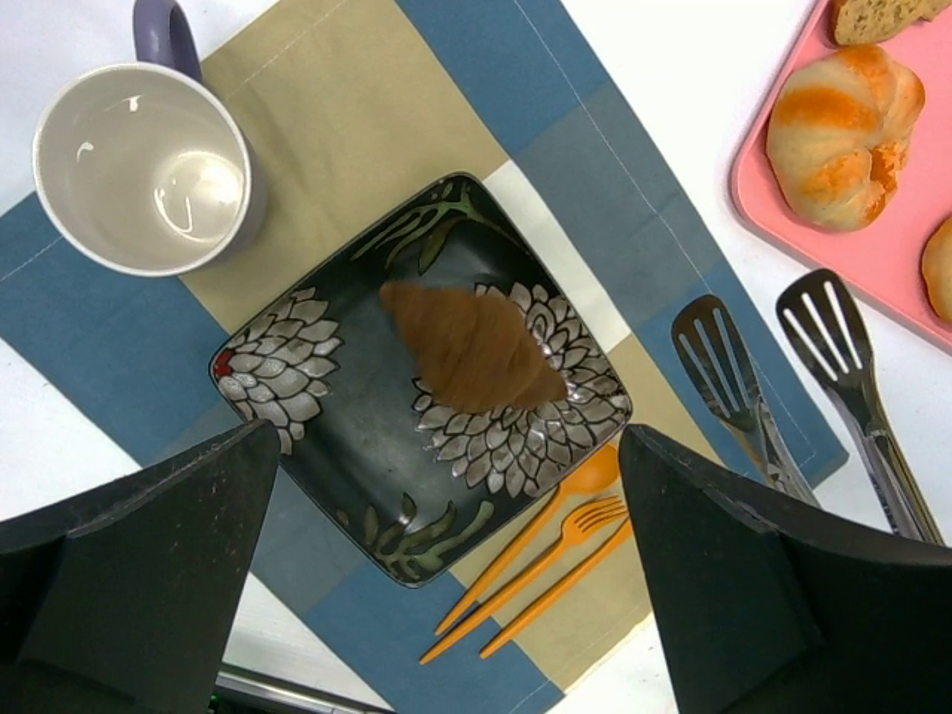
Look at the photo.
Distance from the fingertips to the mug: 10 inches.
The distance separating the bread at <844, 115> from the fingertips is 13 inches.
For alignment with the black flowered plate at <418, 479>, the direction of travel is left.
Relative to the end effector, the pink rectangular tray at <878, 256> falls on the right.
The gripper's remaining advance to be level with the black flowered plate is 4 inches.
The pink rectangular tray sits 16 inches from the camera.
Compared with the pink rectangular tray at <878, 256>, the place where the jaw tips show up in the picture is lower.
